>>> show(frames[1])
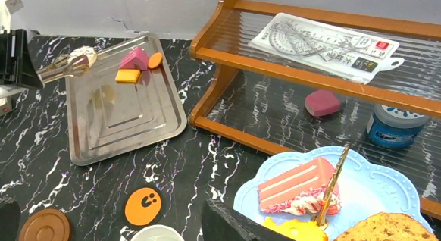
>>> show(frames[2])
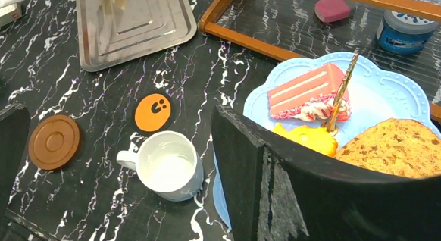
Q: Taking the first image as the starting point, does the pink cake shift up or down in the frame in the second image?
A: up
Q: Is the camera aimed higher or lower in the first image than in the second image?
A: higher
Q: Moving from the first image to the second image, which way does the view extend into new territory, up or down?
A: down
